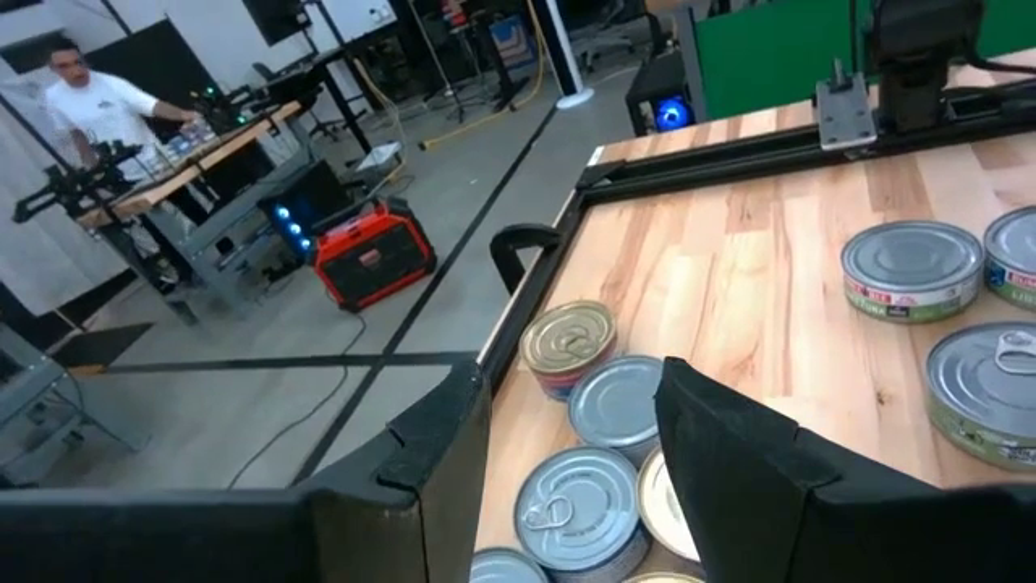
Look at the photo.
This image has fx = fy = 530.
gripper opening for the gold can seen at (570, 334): 3 inches
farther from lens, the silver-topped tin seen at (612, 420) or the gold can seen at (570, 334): the gold can
